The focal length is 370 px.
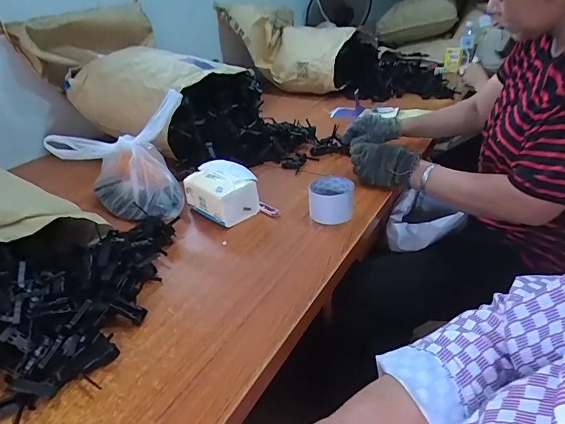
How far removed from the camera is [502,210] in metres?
0.629

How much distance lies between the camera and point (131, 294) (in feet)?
1.782

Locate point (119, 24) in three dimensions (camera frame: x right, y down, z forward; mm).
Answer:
(-511, -586, 1164)

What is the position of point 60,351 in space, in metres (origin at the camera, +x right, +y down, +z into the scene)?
(-0.261, 0.163, 0.436)

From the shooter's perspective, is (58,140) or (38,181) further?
(38,181)

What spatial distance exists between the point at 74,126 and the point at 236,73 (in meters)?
0.504

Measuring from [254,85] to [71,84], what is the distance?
50.2 centimetres

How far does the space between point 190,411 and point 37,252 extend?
0.360 meters

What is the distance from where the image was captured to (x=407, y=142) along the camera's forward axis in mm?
978

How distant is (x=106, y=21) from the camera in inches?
44.33

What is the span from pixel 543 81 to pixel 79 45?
116.3 cm

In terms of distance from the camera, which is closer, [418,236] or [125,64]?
[418,236]

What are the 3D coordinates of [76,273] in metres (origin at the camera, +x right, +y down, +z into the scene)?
(-0.293, 0.088, 0.529)

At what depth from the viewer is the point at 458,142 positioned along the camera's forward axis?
1.232m

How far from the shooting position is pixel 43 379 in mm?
419

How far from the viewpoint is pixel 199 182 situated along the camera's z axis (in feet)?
2.345

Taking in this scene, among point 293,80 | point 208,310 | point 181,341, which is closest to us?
point 181,341

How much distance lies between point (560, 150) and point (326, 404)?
682 mm

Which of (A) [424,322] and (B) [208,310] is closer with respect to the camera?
(B) [208,310]

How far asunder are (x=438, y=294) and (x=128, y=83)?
854 millimetres

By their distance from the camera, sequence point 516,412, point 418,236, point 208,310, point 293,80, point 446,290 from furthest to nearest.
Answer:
point 293,80 > point 418,236 > point 446,290 > point 208,310 > point 516,412

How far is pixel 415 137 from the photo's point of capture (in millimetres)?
948

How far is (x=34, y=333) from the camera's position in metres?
0.424
